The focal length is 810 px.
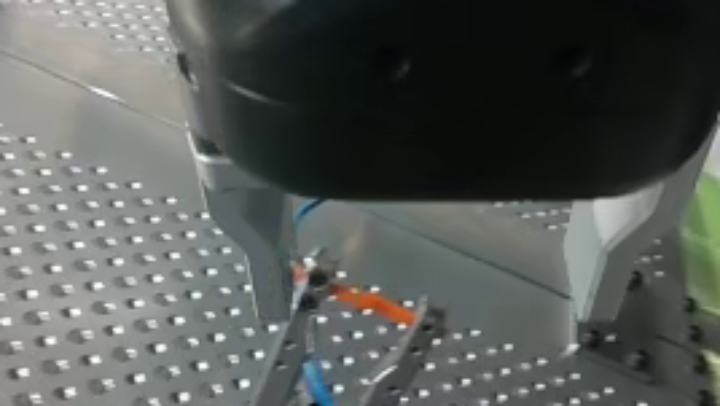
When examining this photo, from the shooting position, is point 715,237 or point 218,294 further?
point 715,237

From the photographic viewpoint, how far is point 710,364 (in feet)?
1.603

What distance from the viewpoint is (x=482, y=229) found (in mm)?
522

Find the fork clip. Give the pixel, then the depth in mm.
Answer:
(382, 385), 182 mm

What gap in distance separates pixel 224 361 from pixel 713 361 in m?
0.305

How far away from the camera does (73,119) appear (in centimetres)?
46.9

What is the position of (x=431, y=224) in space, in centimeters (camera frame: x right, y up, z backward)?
(4.4, -1.3, -50.8)

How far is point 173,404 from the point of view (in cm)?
33.5

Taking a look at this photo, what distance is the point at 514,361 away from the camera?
429 mm

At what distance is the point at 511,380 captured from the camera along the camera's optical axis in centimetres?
41.7

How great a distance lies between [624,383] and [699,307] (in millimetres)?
121

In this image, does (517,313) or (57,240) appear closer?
(57,240)

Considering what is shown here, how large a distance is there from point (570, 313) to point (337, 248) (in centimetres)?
14.6

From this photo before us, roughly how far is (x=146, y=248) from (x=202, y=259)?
0.028 m

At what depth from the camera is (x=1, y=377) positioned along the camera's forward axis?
1.048ft

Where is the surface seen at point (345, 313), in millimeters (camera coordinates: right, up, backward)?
(-8, -57, -417)

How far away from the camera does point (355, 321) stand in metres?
0.413

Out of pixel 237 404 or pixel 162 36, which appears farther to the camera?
pixel 162 36
